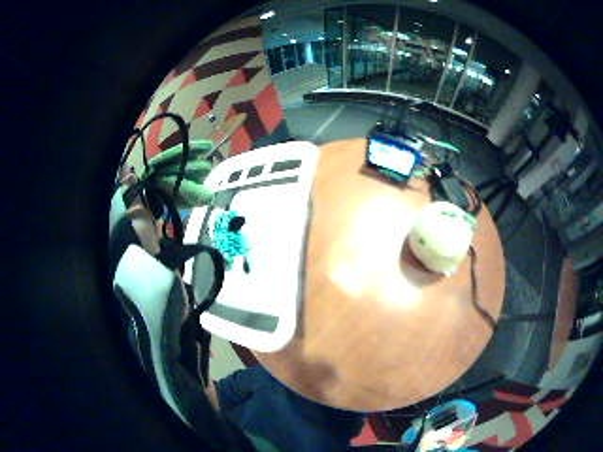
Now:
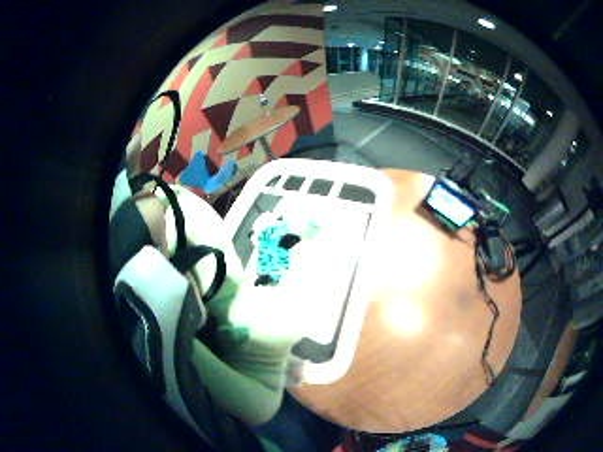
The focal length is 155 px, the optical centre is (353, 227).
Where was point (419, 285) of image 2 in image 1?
[374, 240]
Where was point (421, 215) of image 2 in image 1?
[366, 174]
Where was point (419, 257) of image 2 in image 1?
[369, 213]
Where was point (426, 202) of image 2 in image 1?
[369, 161]
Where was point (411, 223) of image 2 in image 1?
[358, 184]
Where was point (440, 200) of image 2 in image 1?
[380, 155]
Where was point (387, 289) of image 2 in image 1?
[341, 250]
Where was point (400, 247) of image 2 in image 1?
[348, 208]
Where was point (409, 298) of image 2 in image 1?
[367, 255]
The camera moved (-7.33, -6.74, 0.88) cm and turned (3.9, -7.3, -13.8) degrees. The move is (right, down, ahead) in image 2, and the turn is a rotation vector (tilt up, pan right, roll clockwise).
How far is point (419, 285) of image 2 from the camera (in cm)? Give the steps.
Match in image 1: (374, 240)
Lens distortion: too large to triangulate
Estimated depth ~ 32.1 cm
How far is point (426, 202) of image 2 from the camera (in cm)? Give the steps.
Match in image 1: (369, 161)
Lens distortion: too large to triangulate
Estimated depth ~ 40.4 cm
